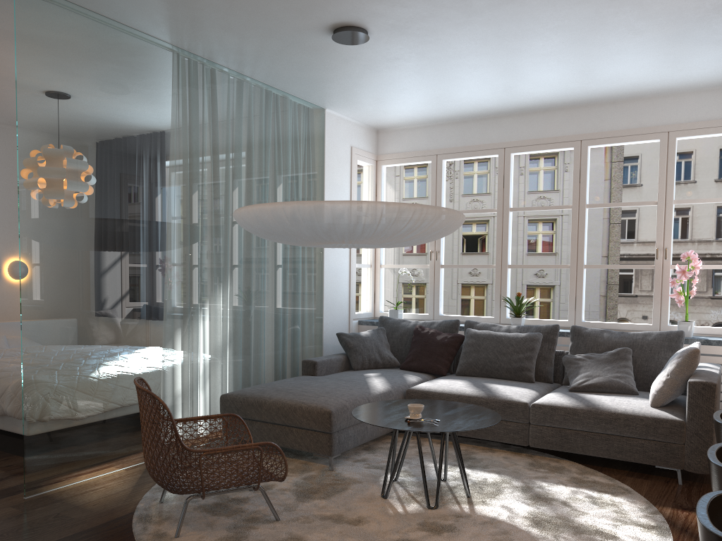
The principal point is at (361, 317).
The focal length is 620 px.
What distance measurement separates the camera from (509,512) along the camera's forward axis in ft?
10.8

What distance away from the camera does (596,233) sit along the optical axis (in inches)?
2248

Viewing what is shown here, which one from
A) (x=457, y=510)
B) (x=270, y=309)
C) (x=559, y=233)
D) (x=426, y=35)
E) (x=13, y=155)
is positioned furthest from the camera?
(x=559, y=233)

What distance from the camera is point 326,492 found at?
3.56 metres

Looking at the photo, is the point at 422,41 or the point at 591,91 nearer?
the point at 422,41

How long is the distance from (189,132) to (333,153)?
70.8 inches

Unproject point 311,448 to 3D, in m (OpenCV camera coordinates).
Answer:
(-0.32, 0.85, 4.04)

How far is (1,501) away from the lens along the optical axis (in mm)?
3388

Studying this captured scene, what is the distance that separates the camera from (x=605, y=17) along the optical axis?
144 inches

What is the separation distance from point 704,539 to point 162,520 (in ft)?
8.23

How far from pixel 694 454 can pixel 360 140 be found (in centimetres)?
413

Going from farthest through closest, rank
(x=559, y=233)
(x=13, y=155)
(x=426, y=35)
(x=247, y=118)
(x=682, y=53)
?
(x=559, y=233), (x=13, y=155), (x=247, y=118), (x=682, y=53), (x=426, y=35)

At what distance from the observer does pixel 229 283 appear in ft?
15.6

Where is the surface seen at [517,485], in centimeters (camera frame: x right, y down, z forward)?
(94, 101, 374)

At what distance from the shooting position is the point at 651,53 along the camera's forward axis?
13.8 feet

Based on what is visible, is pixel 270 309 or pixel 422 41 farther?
pixel 270 309

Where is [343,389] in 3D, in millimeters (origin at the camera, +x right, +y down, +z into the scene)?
(-129, 520, 4468)

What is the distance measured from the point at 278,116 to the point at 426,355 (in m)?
2.36

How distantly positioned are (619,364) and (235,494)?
9.51ft

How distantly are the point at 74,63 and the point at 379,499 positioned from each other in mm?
3033

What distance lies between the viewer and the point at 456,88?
16.6ft

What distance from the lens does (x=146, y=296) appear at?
4.09 m

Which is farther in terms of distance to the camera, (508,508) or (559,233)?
(559,233)
